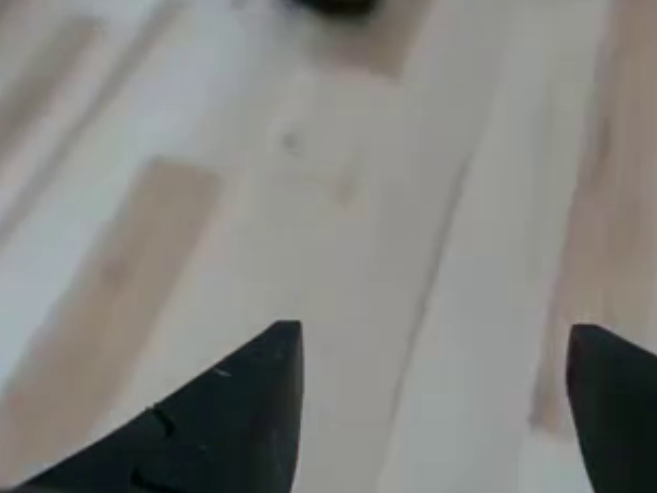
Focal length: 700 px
Depth comparison between pixel 645,372 and pixel 400,442: which is farther?
Answer: pixel 400,442
Compare the depth of pixel 545,392 and pixel 472,126; which is closer to the camera?
Answer: pixel 545,392
Tell me the distance between pixel 545,392 and pixel 407,355.
Answer: 50 millimeters
Camera distance of pixel 31,111?
Answer: 329 millimeters
distance from camera to pixel 407,355?
Answer: 252 millimeters
Give an estimate of the distance between pixel 487,468 and pixel 31,111.
Answer: 252 millimeters
